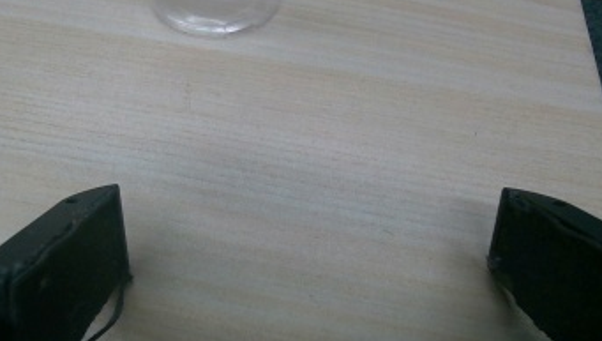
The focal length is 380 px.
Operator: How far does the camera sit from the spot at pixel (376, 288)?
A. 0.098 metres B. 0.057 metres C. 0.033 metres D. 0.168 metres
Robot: A.
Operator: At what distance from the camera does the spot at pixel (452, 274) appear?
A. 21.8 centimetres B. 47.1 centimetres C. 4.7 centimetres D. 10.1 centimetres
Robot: D.
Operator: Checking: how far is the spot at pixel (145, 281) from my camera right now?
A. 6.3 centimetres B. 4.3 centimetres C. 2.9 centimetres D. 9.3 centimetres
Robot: D.
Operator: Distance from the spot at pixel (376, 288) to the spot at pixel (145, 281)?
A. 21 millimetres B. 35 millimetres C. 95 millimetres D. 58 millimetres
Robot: D.
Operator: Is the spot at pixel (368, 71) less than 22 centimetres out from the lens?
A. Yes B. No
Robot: A.
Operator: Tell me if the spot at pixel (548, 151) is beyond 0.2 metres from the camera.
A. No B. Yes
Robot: A.
